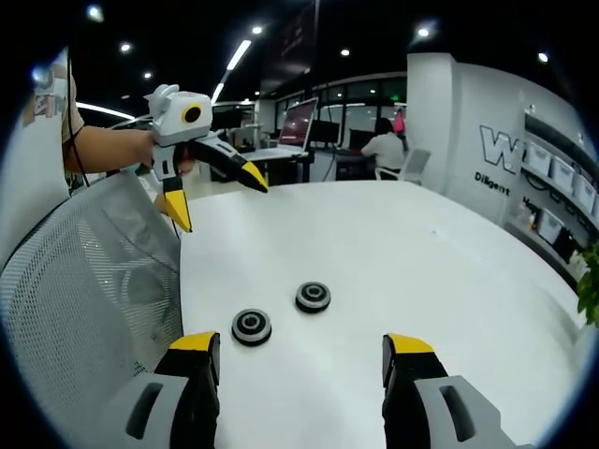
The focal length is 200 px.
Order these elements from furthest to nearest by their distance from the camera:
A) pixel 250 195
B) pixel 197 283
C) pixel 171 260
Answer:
1. pixel 250 195
2. pixel 171 260
3. pixel 197 283

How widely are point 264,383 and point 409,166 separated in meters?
2.04

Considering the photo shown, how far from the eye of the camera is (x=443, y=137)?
1.56 metres

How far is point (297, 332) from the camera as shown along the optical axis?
0.668 ft

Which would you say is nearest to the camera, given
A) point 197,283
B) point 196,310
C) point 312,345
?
point 312,345

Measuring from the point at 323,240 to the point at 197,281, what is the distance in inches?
9.43

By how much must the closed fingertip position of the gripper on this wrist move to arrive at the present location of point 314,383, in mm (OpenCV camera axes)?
(8, 79, 24)

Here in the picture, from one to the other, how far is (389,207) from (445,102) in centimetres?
200.2

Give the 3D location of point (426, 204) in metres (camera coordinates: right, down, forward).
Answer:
(0.509, -0.132, 0.690)

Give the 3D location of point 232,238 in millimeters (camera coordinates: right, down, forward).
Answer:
(-135, 5, 366)

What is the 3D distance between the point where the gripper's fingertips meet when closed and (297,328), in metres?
0.09

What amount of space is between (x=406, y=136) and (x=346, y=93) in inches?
90.40

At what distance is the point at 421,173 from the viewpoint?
5.864 feet

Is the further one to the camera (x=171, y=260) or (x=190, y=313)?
(x=171, y=260)

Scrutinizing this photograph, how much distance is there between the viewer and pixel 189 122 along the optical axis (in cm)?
18.3

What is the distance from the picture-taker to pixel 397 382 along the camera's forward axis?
0.08m

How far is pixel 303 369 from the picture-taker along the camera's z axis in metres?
0.16

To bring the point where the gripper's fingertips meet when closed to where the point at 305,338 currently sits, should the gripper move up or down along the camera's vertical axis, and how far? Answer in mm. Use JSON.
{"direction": "down", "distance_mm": 50}

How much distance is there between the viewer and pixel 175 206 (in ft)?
0.60

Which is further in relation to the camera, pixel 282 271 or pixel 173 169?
pixel 282 271

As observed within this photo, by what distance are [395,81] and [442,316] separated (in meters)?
3.76

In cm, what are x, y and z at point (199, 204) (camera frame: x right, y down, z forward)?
(-30.1, -9.4, 52.1)

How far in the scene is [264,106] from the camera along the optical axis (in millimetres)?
4240

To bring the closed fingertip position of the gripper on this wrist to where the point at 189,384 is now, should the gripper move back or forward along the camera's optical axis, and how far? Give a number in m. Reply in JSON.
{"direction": "back", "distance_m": 0.056}

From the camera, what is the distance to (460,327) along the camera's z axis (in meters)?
0.20

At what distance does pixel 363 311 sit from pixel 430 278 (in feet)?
0.53

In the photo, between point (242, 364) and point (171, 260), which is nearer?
point (242, 364)
